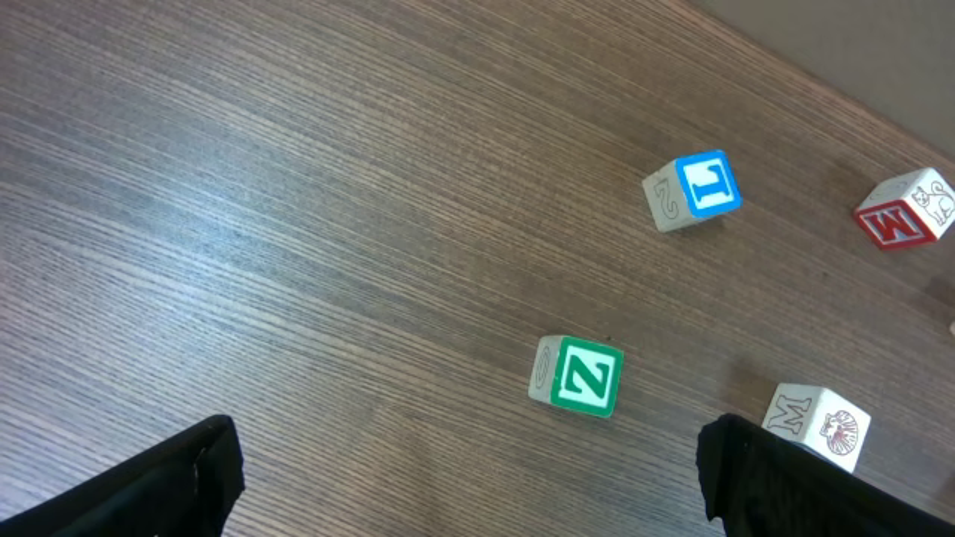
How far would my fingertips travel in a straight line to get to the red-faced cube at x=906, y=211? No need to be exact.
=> About 0.30m.
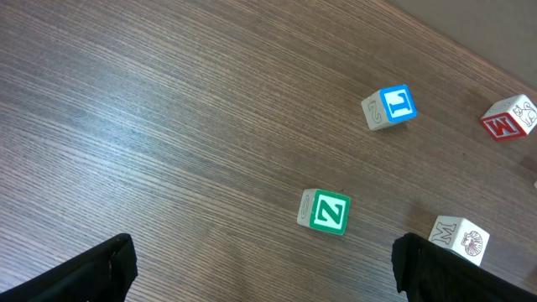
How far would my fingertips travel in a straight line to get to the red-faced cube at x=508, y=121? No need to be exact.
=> About 0.30m.
